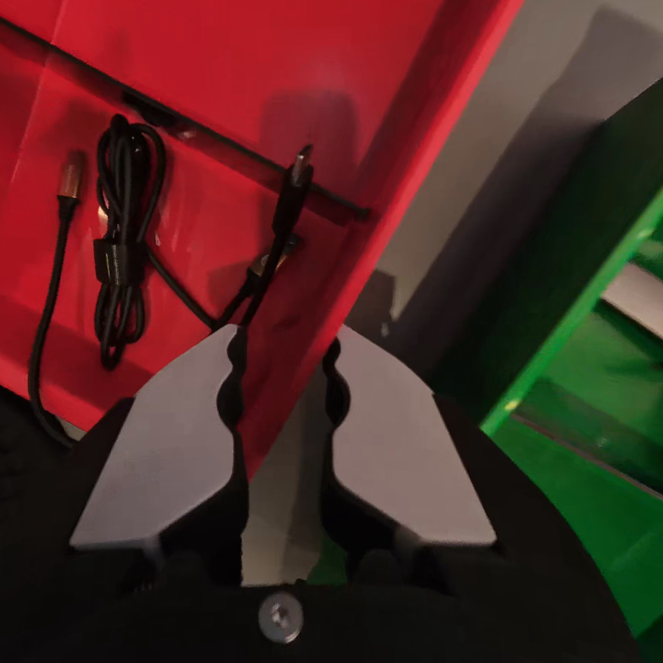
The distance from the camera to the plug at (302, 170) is 5.1 in.
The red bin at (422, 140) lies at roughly 4.3 in from the camera.
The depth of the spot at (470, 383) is 5.9 in.
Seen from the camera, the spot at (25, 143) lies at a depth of 7.9 in.
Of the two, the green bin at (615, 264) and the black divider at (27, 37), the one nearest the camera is the green bin.
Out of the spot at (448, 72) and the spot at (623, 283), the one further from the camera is the spot at (623, 283).
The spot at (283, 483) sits 9.2 in from the camera.
